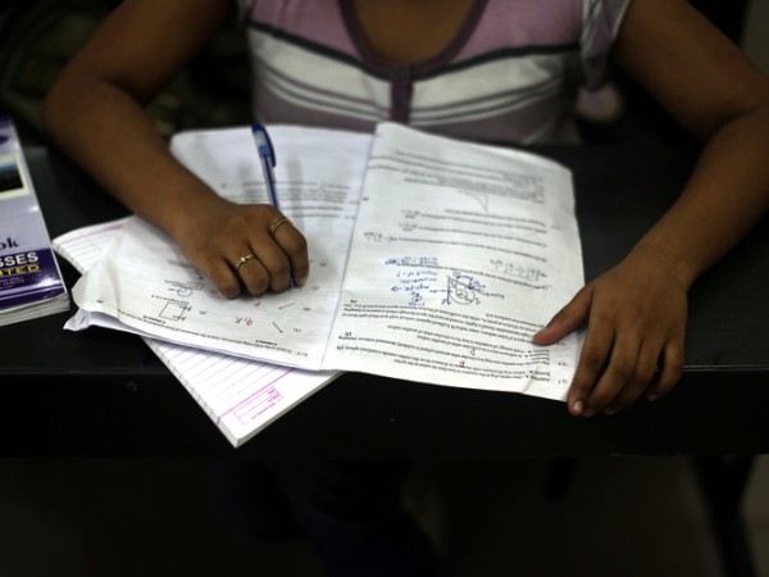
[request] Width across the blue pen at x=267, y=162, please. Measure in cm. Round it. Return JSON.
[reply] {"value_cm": 1}
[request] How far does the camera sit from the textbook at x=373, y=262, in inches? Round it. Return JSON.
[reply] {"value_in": 40}
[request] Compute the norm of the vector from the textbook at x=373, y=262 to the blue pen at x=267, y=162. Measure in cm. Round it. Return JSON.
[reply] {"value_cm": 12}
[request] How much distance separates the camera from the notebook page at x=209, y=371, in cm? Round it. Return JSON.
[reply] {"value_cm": 94}
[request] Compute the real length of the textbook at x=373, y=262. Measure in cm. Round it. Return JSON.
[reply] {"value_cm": 39}
